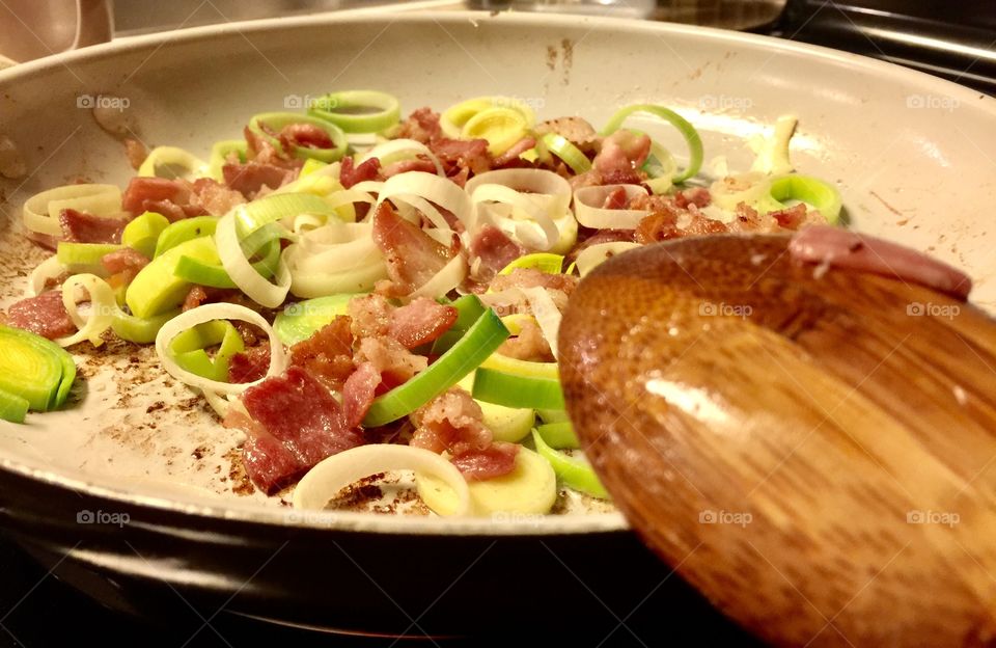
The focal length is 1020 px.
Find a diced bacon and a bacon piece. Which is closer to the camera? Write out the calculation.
Diced bacon: at (298, 423), depth ≈ 19.7 cm
Bacon piece: at (878, 259), depth ≈ 14.5 cm
Depths: 14.5 < 19.7
Answer: bacon piece
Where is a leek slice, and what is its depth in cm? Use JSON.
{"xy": [440, 372], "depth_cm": 19.6}
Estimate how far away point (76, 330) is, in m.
0.229
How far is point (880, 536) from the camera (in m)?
0.127
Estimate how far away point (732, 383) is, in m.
0.138
